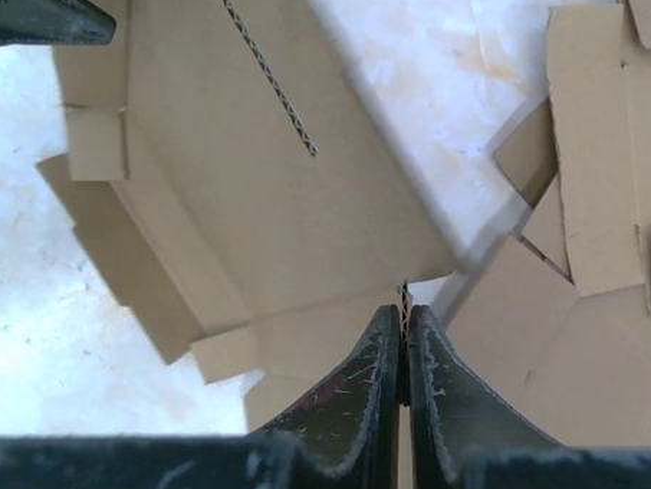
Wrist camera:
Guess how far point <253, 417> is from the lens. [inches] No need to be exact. Close to 15 inches.
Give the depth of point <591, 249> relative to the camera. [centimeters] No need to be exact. About 38 centimeters from the camera.
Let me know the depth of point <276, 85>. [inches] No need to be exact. Around 7 inches.
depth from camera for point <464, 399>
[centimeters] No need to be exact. I'd estimate 9 centimeters.
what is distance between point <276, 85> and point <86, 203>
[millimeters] Just about 205 millimeters.
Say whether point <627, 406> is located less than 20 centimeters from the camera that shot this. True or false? False.
